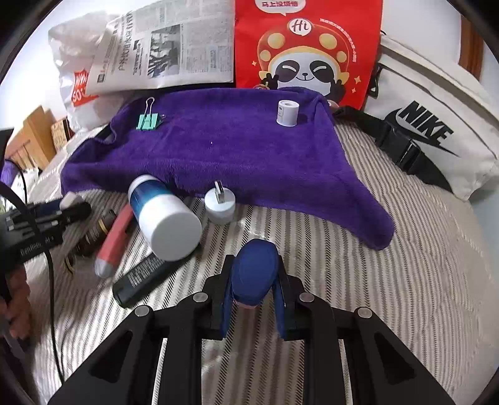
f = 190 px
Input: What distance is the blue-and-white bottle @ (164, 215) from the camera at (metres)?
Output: about 0.100 m
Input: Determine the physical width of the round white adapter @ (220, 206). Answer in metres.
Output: about 0.027 m
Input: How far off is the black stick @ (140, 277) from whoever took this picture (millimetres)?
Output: about 112 mm
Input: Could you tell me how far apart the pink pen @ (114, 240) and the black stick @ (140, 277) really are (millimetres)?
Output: about 47 mm
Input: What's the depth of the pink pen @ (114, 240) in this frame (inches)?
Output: about 5.1 in
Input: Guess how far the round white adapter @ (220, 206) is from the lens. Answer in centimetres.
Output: about 13.7 cm
